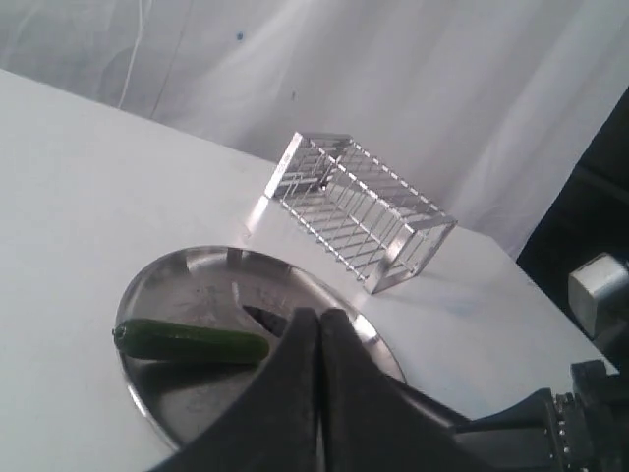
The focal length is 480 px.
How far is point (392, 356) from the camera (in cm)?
44.7
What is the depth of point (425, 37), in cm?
77.7
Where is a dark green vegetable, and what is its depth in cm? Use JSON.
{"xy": [141, 338], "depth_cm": 31.3}
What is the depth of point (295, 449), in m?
0.063
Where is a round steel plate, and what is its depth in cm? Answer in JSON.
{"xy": [198, 285], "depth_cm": 41.9}
